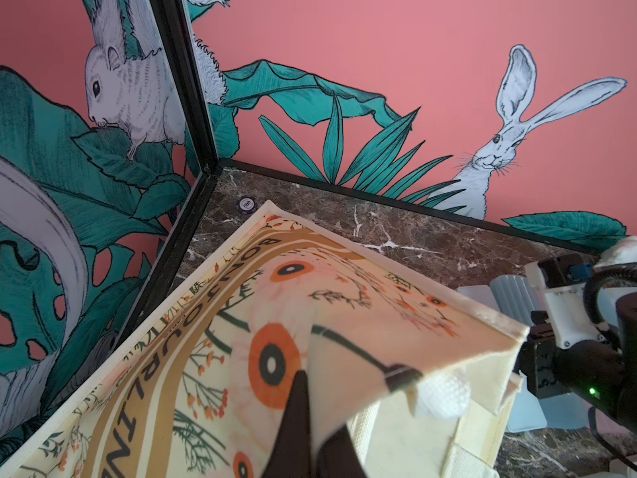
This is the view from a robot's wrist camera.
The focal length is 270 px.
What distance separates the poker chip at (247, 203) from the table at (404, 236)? approx. 31 centimetres
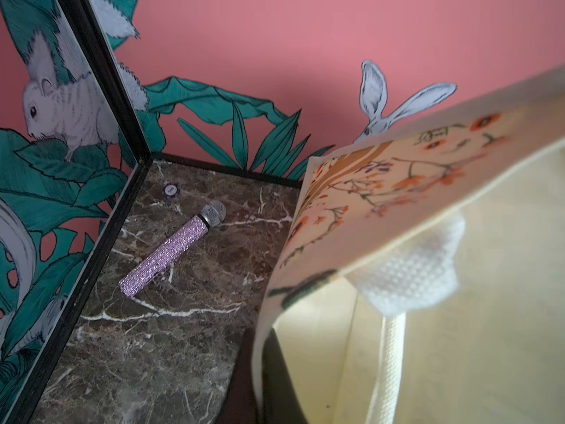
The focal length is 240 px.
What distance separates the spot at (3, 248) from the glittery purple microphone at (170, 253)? approx. 23 centimetres
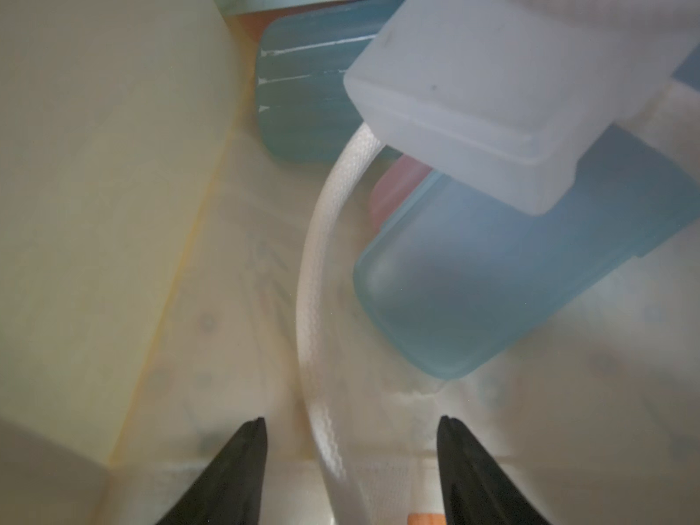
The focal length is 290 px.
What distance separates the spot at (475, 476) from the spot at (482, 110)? approx. 8 centimetres
